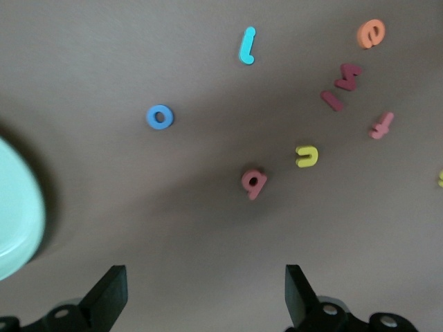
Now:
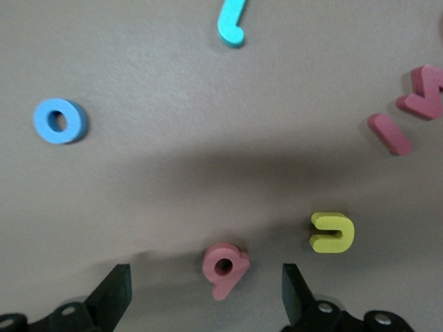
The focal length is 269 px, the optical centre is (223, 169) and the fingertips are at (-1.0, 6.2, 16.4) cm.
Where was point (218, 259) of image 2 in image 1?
[250, 178]
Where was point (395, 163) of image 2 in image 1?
[336, 115]
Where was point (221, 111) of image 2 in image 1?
[243, 99]
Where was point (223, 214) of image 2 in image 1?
[250, 154]
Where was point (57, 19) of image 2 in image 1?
[153, 61]
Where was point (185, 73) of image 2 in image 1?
[223, 82]
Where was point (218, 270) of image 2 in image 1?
[250, 183]
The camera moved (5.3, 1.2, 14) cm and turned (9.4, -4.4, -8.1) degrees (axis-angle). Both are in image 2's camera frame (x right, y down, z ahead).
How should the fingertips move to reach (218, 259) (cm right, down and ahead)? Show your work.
Match in image 1: (250, 178)
Lens distortion: small
With the camera's turn undone = (250, 178) rotated by (-9.4, 4.4, 8.1) degrees = (267, 228)
Shift in x = 267 - 218 = 49 px
Pixels from centre = 267 - 223 = 44 px
Depth = (focal length × move right - pixels from centre × move ahead) / shift = (269 × 5.3 - 44 × 14) / 49 = (1425.7 - 616) / 49 = 809.7 / 49 = 16.5 cm
Right of the camera = (x - centre x) × depth / focal length = (218 - 223) × 16.5 / 269 = -0.3 cm
Down from the camera = (y - centre y) × depth / focal length = (259 - 169) × 16.5 / 269 = 5.5 cm
From the fingertips = (right, down, depth) - fingertips = (-0.3, 5.5, 16.5) - (-1.0, 6.2, 16.4) = (0.7, -0.7, 0.1) cm
Between the fingers? yes
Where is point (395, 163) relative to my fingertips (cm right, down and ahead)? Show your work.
Match in image 1: (336, 115)
Lens distortion: small
With the camera's turn undone = (336, 115) rotated by (-9.4, 4.4, 8.1) degrees = (363, 177)
Shift in x = 363 - 395 = -32 px
Pixels from centre = 363 - 223 = 140 px
Depth = (focal length × move right - pixels from centre × move ahead) / shift = (269 × 5.3 - 140 × 14) / (-32) = (1425.7 - 1960) / (-32) = -534.3 / (-32) = 16.7 cm
Right of the camera = (x - centre x) × depth / focal length = (395 - 223) × 16.7 / 269 = 10.7 cm
Down from the camera = (y - centre y) × depth / focal length = (163 - 169) × 16.7 / 269 = -0.4 cm
From the fingertips = (right, down, depth) - fingertips = (10.7, -0.4, 16.7) - (-1.0, 6.2, 16.4) = (11.7, -6.6, 0.3) cm
Between the fingers? no
